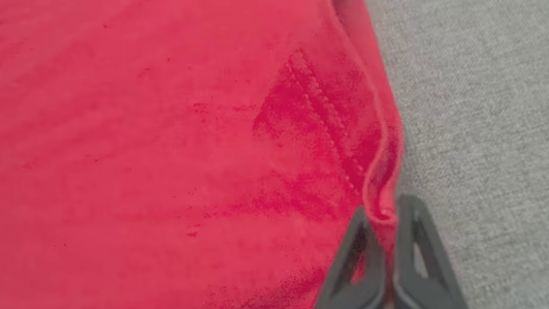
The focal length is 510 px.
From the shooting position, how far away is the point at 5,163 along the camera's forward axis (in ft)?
0.513

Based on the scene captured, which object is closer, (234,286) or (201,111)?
(234,286)

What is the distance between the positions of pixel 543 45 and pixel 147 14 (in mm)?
129

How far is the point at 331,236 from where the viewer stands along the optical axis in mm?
115

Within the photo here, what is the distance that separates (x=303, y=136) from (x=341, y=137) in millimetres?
10

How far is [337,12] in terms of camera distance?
0.151 m

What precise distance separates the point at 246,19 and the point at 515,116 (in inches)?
3.49

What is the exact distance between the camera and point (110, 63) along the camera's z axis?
6.66 inches

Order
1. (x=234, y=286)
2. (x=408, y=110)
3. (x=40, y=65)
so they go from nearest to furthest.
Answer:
(x=234, y=286) → (x=408, y=110) → (x=40, y=65)

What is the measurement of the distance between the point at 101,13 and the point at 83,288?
3.86 inches

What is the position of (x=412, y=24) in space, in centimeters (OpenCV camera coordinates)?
(4.3, -4.1, 15.5)

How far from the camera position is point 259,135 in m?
0.137

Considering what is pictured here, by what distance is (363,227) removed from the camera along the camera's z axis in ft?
0.302

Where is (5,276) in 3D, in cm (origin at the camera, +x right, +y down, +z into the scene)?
(-6.3, 2.9, 13.6)

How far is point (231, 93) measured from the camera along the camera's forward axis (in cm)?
14.8

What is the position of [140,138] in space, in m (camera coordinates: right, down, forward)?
(-0.036, -0.004, 0.149)

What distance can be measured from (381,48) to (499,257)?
7.3cm

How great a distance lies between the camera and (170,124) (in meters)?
0.149

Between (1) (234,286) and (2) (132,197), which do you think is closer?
(1) (234,286)

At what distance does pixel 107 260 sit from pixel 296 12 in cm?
8.7

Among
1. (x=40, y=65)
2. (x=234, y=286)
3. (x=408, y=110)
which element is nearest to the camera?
(x=234, y=286)

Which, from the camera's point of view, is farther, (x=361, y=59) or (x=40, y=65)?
(x=40, y=65)

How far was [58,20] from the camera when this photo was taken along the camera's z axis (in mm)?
188
